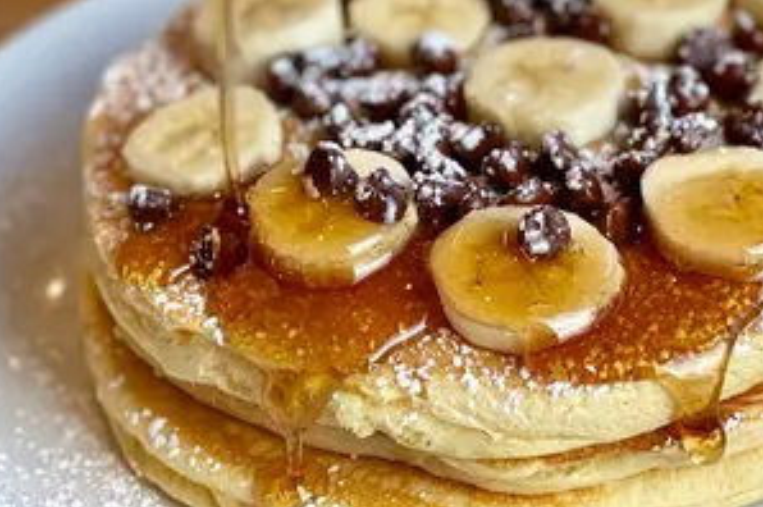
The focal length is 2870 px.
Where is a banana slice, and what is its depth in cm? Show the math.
Position in the image: (523, 282)
Endpoints: (431, 275), (618, 290)
Span in the image = √((618 - 431)² + (290 - 275)²) = 188 px
True span ≈ 3.3 cm
Distance = focal length × true span / span in the image = 2870 × 3.3 / 188 = 50.4 cm
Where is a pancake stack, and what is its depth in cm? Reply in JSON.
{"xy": [531, 234], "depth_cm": 50.0}
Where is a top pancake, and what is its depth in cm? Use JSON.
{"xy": [439, 362], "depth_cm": 49.5}
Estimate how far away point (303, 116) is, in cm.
56.3
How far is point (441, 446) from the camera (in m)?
0.50
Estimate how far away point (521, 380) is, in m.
0.49
